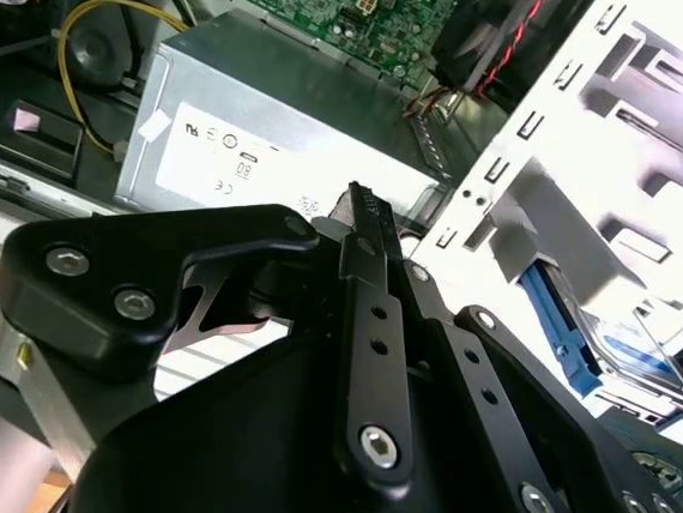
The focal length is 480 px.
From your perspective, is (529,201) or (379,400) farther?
(529,201)

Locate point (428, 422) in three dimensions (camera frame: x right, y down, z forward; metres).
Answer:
(0.016, 0.030, 0.086)

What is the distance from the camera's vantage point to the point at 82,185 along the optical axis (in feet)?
0.73

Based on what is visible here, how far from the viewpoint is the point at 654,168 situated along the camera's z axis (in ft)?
1.20

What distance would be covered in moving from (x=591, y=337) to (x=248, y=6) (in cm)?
31.4

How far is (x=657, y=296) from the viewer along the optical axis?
446 millimetres

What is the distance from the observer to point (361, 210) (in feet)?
0.49

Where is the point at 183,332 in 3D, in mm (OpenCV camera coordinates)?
(-32, 16, 97)

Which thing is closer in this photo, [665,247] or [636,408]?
[636,408]

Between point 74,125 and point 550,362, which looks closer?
point 74,125

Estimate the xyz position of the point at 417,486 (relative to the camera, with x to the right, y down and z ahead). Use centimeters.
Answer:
(1.1, 3.5, 7.2)

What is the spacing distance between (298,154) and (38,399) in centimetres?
15.4

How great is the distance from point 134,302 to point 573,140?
0.36 meters

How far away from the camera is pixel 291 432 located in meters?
0.07

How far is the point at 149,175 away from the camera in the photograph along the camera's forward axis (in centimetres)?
21.6

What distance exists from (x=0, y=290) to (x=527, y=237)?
0.37 meters

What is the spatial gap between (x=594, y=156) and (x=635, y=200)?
5.5 centimetres

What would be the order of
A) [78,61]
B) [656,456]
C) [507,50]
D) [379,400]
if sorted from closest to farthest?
[379,400] → [507,50] → [78,61] → [656,456]

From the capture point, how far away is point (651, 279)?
1.405 ft

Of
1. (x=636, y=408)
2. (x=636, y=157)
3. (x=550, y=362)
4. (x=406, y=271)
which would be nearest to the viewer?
(x=406, y=271)

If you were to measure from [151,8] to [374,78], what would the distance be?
0.498 feet

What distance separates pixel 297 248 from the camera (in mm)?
111

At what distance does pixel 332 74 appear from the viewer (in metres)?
0.29
